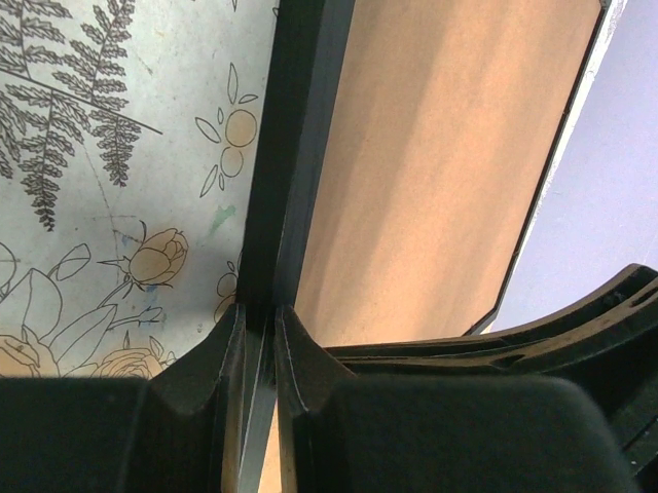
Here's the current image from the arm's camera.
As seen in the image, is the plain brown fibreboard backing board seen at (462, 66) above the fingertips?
Yep
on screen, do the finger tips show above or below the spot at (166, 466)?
Above
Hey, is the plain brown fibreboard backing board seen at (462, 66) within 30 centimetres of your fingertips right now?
Yep
